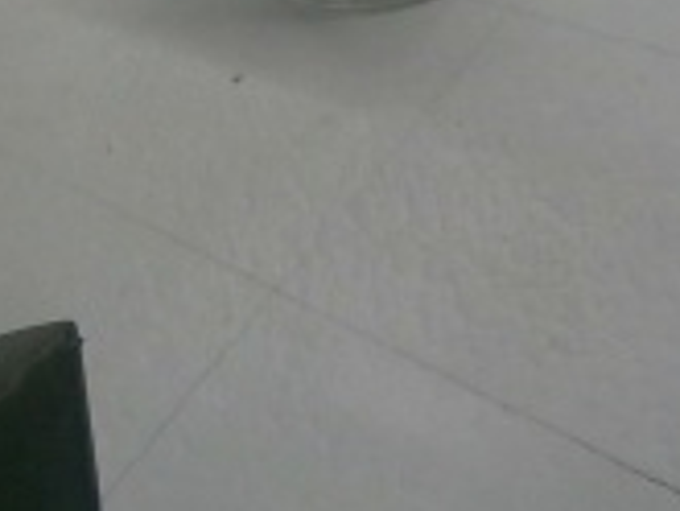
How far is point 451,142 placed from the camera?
7.70 inches

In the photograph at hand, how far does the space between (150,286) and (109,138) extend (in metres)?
0.050

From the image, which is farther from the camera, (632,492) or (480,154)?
(480,154)

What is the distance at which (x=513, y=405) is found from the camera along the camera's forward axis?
0.154 m

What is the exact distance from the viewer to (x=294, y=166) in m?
0.203

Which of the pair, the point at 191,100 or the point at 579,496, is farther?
the point at 191,100

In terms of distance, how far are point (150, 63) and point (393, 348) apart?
0.373 ft

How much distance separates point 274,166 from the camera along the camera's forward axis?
0.206 metres

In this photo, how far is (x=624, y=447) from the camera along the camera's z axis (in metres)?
0.144

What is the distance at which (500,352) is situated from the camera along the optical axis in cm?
16.1

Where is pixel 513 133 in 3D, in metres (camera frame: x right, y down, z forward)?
(0.038, -0.026, 0.192)

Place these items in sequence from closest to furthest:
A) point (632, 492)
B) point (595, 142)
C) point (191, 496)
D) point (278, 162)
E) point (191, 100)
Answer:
point (632, 492) → point (191, 496) → point (595, 142) → point (278, 162) → point (191, 100)

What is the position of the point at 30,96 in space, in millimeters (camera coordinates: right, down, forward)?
(-78, -40, 243)

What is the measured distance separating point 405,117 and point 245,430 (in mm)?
80

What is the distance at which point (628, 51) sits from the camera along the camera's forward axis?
0.198 meters

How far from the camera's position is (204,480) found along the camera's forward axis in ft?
0.535

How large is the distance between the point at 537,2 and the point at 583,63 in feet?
0.083

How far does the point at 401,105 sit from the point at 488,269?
5.2 centimetres

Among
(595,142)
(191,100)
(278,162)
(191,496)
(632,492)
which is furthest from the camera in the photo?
(191,100)

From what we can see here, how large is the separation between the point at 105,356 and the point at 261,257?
0.037 metres

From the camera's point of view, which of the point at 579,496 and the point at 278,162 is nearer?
the point at 579,496

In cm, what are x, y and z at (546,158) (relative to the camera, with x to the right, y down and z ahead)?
(4.4, -2.0, 18.6)

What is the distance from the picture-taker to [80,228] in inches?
8.26
